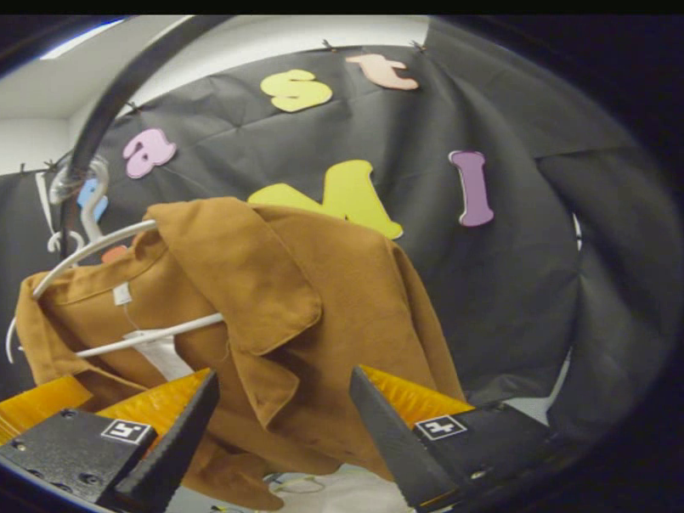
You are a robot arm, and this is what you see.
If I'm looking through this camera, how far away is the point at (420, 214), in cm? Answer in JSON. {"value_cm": 71}
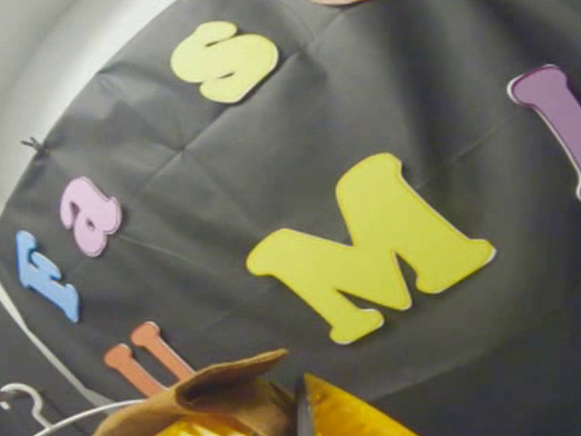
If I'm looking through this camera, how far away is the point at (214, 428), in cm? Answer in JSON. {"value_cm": 9}
